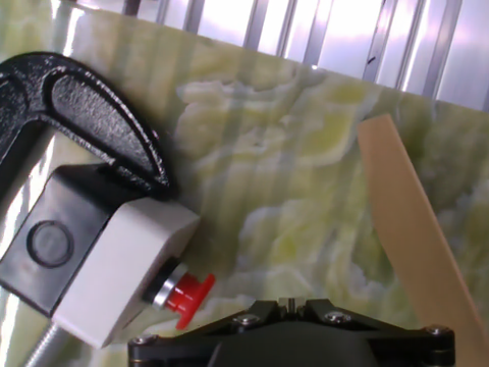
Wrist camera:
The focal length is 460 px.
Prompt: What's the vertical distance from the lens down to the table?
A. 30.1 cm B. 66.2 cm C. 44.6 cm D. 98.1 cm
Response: A.

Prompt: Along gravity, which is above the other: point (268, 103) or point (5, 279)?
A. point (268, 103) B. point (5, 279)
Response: B.

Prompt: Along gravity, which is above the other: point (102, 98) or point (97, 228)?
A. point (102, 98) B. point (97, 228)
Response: B.

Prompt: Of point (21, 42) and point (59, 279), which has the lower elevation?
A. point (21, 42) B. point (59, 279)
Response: A.

